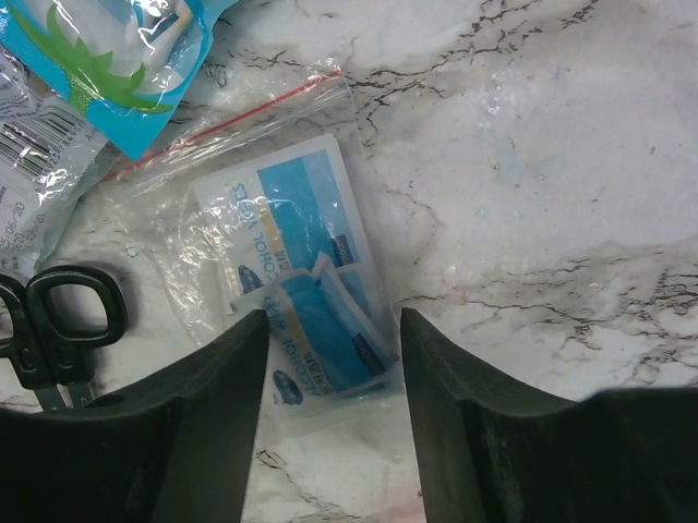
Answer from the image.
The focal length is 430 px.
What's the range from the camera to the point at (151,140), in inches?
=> 5.2 inches
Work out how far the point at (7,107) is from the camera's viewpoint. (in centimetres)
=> 12.7 centimetres
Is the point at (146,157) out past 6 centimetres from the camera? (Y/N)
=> Y
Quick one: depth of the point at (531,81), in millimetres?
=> 138 millimetres
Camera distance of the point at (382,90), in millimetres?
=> 139 millimetres
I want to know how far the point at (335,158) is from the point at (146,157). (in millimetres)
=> 65 millimetres
